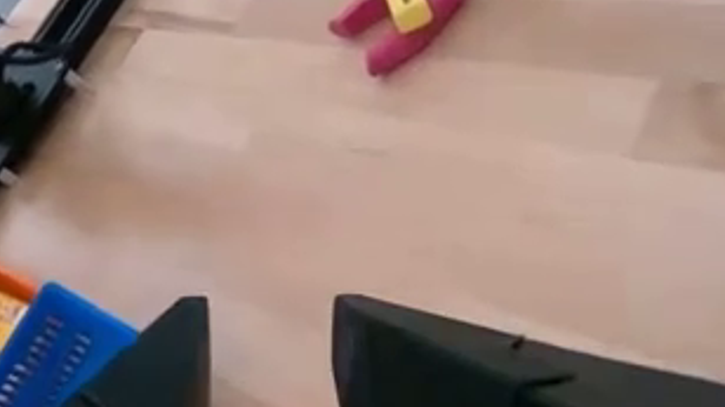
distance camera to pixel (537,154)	42.2 cm
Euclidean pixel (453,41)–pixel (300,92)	10.5 cm
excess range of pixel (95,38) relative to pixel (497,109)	23.0 cm
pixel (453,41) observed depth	48.7 cm
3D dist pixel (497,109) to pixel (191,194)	20.7 cm
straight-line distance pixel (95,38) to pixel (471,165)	41.0 cm
